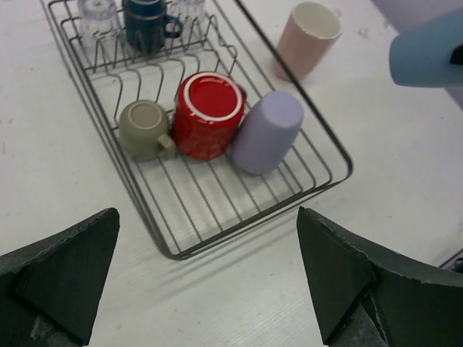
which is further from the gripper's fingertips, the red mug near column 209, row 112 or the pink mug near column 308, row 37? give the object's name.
pink mug

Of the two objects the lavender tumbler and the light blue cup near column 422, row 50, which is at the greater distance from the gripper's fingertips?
light blue cup

